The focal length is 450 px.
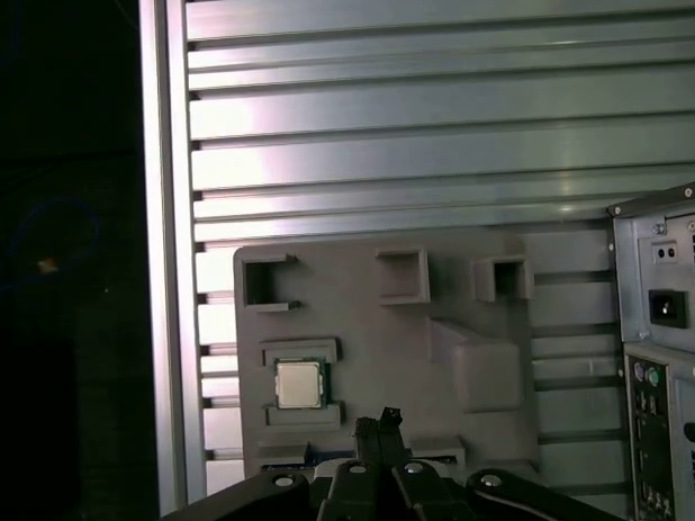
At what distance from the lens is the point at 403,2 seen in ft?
1.145

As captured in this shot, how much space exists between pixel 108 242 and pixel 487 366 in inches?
50.16

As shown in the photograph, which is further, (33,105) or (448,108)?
(33,105)

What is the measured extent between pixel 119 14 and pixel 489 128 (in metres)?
1.325

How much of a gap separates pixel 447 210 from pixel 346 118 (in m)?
0.106

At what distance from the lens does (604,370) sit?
334 mm

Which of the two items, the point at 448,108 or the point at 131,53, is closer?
the point at 448,108

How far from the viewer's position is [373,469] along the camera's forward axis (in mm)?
108

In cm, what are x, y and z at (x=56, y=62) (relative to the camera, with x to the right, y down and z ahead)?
(-82.9, -56.5, 126.2)

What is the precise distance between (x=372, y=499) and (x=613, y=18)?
40.0cm

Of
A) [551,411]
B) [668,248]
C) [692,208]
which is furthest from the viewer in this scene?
[551,411]

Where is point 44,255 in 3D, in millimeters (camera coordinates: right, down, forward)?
(-850, -13, 1240)

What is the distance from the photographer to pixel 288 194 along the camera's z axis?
0.349 meters

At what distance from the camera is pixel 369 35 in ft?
1.147

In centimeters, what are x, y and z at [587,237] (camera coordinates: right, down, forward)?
(18.3, -1.7, 33.8)

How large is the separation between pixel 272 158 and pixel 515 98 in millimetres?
194

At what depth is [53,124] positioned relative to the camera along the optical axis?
1255 mm

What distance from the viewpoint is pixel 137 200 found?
4.054 feet

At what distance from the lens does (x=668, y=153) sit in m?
0.338

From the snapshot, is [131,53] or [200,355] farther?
[131,53]

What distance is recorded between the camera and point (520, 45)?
34.5 centimetres

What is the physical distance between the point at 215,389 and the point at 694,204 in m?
0.346

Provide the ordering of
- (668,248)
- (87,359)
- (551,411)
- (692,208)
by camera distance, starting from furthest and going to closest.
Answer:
1. (87,359)
2. (551,411)
3. (668,248)
4. (692,208)
